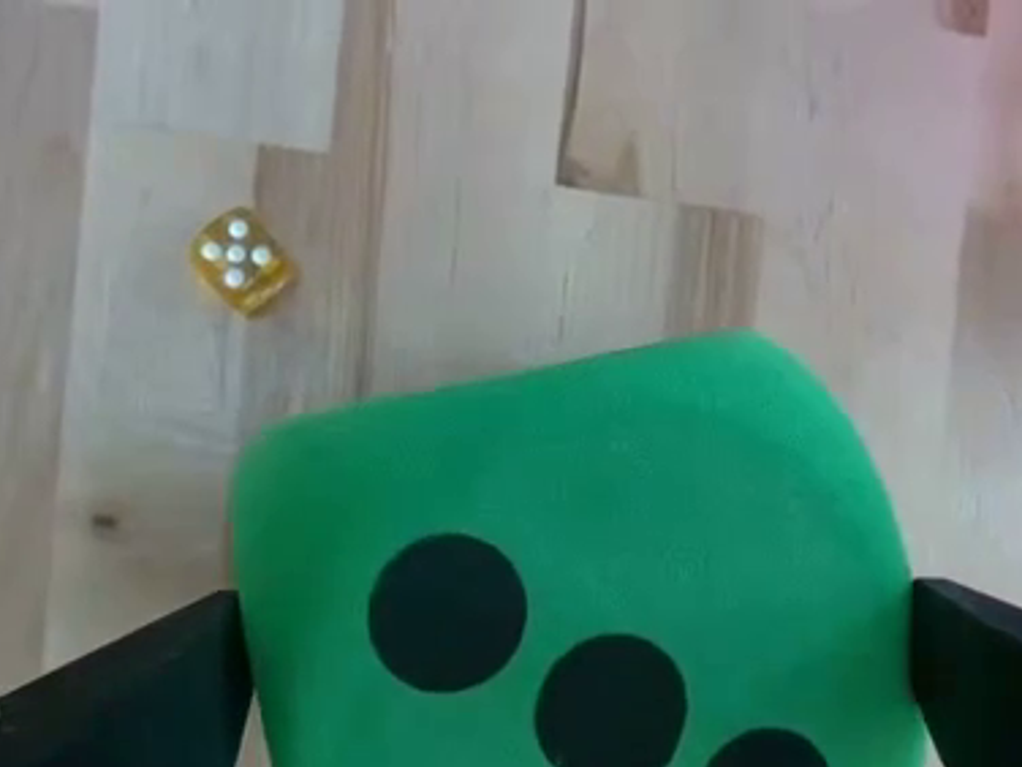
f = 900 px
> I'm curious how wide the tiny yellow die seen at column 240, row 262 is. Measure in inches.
0.6
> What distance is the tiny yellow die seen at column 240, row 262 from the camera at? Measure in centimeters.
15.6
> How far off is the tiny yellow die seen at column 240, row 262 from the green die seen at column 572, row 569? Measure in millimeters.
91
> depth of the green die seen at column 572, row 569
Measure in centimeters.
10.2
